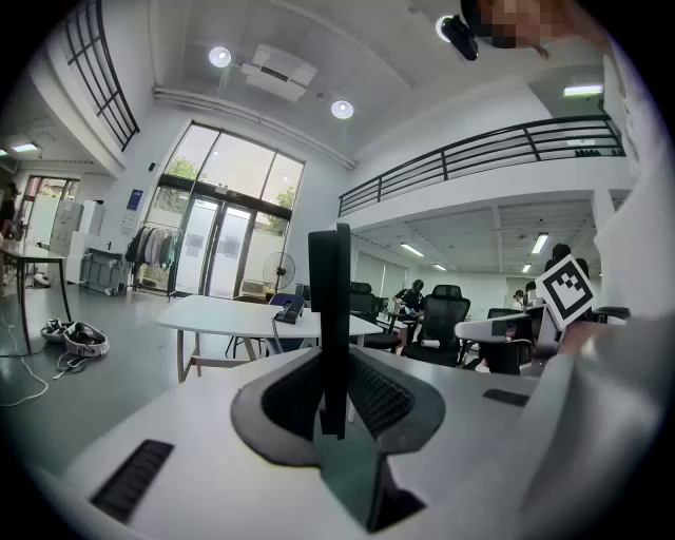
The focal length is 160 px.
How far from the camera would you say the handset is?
82 centimeters
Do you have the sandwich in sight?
no
